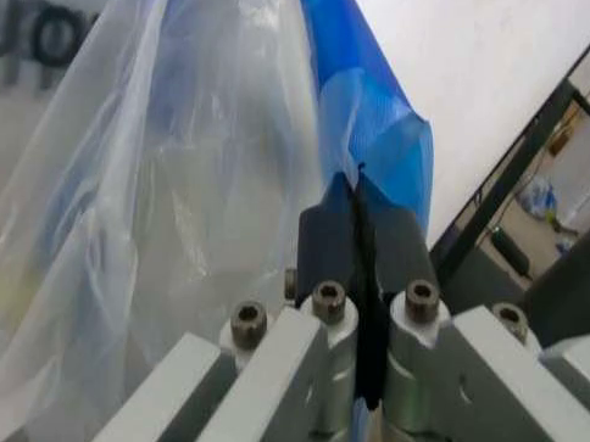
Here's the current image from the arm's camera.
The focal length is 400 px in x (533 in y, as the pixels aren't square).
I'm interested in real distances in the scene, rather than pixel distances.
A straight line from point x=446, y=6 to point x=380, y=285 would be 34.3 centimetres long.
Seen from the camera, point x=18, y=117 lies at a depth of 24.0 centimetres.
The z-distance from the camera to point x=417, y=157 is 13.6 centimetres.
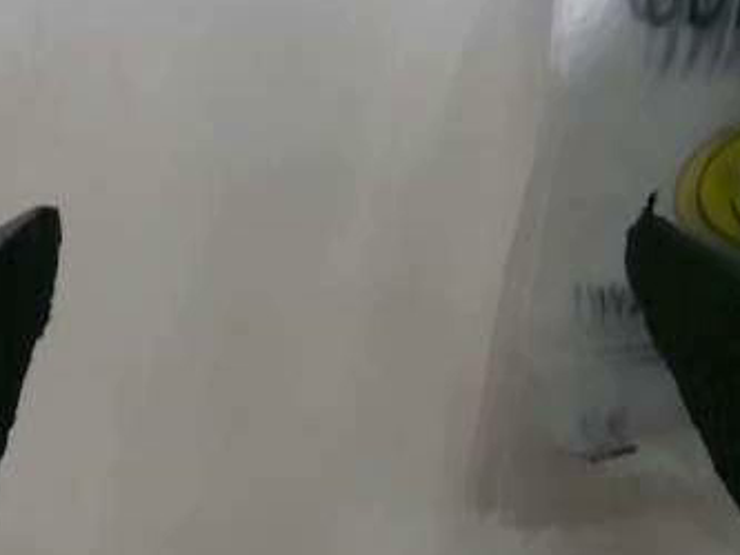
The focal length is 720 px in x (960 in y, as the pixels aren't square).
A straight line from point x=558, y=456 to point x=494, y=160 would be 14.5 centimetres long.
Seen from the camera, point x=418, y=462 lies at a depth of 54.0 centimetres.
The z-distance from the camera to point x=554, y=438 is 47.0 centimetres.
